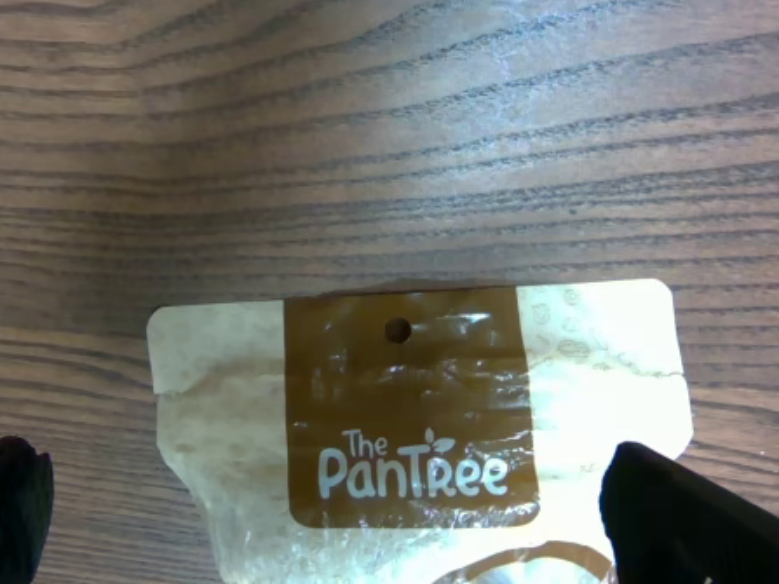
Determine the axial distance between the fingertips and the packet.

approximately 2.2 inches

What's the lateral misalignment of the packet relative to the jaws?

1.0 inches right

